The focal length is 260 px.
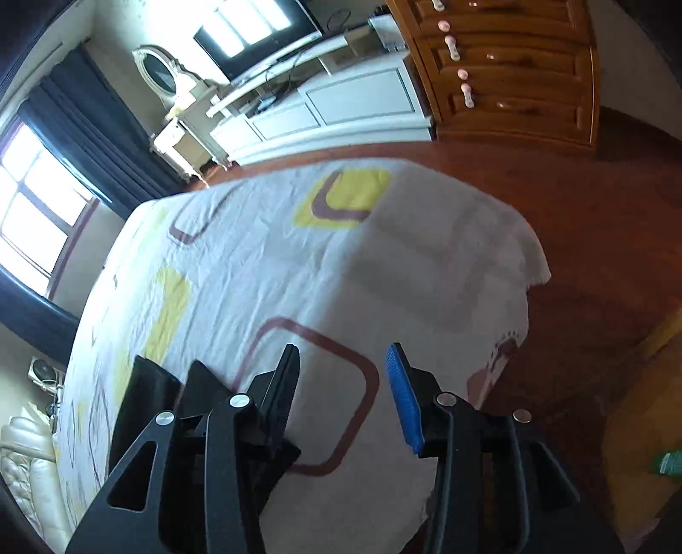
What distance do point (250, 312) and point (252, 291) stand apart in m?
0.020

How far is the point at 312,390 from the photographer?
0.146 meters

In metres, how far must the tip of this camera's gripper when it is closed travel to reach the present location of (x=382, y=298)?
0.052

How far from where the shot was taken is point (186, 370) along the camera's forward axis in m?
0.212

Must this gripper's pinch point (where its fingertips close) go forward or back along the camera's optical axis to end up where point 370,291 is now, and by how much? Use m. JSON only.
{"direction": "forward", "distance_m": 0.037}

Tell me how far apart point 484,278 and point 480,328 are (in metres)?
0.040

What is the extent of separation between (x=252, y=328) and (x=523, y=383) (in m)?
0.502

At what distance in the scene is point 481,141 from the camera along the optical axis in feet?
2.463

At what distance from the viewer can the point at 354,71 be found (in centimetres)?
72.8

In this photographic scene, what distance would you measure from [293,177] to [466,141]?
0.823 metres

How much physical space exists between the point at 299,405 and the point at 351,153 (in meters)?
1.130

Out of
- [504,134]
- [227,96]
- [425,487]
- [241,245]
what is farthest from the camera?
[227,96]

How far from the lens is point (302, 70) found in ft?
3.124

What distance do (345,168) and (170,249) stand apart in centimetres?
34.0

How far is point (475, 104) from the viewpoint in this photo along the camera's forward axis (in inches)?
25.75

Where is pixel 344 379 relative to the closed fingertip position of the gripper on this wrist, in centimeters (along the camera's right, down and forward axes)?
(-0.1, 1.9, 1.8)

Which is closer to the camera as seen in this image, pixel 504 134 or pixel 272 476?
pixel 272 476

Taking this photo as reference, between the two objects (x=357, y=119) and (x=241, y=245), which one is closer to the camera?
(x=241, y=245)

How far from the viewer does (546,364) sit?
15.46 inches

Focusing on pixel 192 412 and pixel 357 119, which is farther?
pixel 357 119

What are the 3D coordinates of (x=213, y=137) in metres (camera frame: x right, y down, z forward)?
(-0.897, -1.025, 1.446)

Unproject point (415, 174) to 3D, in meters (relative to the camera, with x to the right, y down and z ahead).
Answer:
(0.063, -0.097, 0.209)

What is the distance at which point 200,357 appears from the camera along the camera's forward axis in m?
0.209

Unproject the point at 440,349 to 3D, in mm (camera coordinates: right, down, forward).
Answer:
(66, 43, 164)

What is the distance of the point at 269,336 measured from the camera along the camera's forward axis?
0.587 feet

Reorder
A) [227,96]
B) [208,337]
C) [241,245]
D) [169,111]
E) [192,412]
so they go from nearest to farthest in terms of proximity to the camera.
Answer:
[192,412]
[208,337]
[241,245]
[227,96]
[169,111]

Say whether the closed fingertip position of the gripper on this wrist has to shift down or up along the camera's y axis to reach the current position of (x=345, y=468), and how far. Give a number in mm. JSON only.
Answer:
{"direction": "down", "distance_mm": 70}
